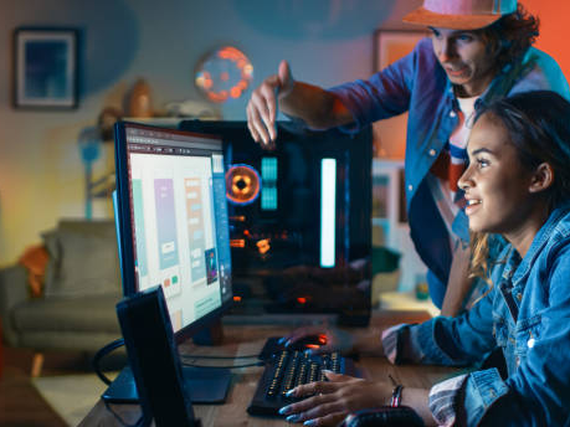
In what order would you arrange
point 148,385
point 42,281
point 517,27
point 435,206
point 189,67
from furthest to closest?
1. point 189,67
2. point 42,281
3. point 435,206
4. point 517,27
5. point 148,385

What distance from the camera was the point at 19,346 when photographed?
3235mm

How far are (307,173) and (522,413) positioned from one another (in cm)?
74

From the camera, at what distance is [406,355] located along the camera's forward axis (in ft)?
3.39

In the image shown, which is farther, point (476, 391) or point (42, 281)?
point (42, 281)

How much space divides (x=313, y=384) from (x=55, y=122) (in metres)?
3.99

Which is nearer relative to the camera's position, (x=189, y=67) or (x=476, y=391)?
(x=476, y=391)

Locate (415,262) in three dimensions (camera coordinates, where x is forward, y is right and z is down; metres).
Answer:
(4.02, 0.92, 0.35)

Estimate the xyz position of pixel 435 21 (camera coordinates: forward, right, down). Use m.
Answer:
(1.11, 0.29, -0.37)

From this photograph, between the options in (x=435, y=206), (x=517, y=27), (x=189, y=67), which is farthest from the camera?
(x=189, y=67)

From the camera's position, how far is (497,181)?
83 centimetres

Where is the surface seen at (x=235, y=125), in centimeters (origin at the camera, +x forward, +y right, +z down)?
(126, -11, -19)

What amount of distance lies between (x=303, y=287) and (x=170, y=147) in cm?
53

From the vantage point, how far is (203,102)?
425 centimetres

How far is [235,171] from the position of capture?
1.28 m

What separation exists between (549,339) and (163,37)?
4.03 meters

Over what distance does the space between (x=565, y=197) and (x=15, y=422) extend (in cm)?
260

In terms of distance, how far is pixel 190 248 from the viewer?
0.97 meters

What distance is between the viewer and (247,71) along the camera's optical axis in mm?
4212

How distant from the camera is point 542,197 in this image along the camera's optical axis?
2.73ft

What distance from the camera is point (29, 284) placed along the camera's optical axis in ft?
11.5

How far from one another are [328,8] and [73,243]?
2431mm

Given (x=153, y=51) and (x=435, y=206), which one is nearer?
(x=435, y=206)
